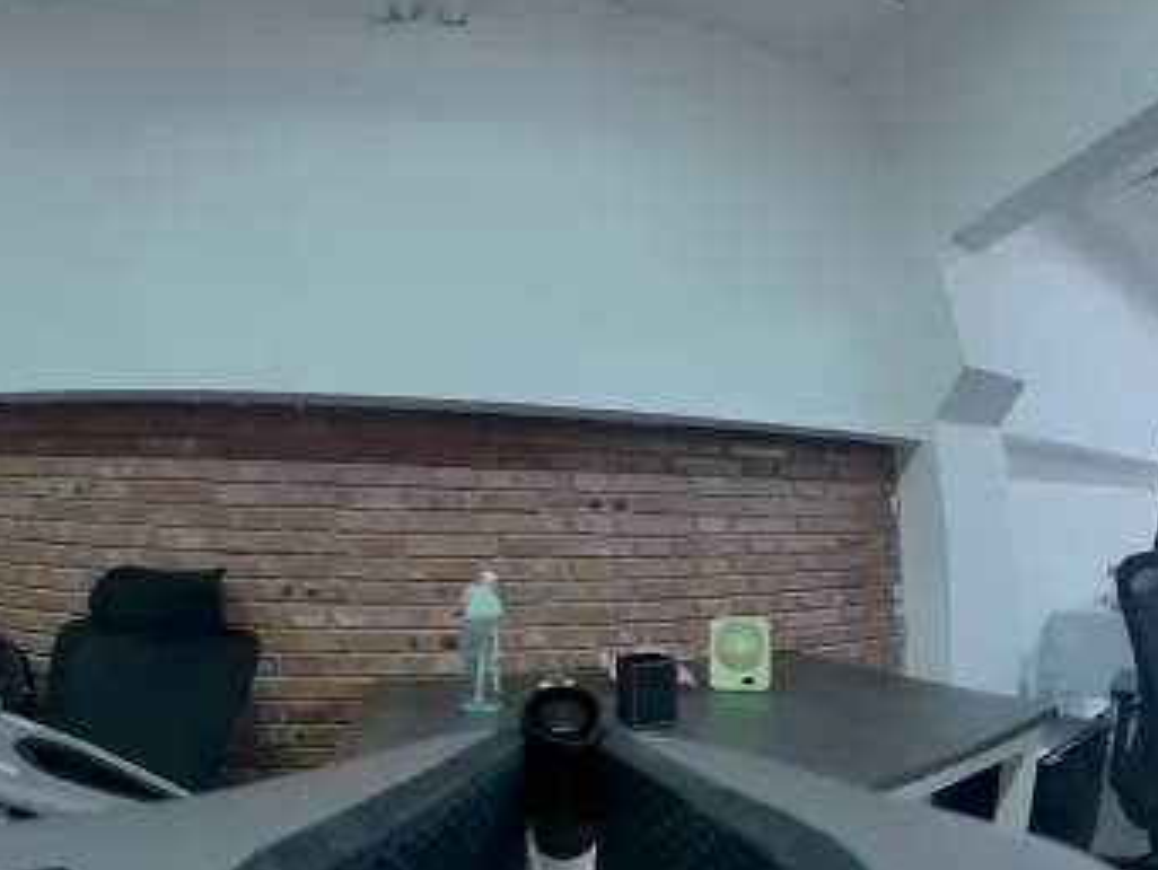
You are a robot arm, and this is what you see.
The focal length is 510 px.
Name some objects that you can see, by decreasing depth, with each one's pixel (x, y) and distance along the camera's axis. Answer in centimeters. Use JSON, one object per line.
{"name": "light green square fan", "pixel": [739, 658], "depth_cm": 108.3}
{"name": "black office chair", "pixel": [154, 675], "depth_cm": 86.0}
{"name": "black box", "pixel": [645, 682], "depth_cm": 85.7}

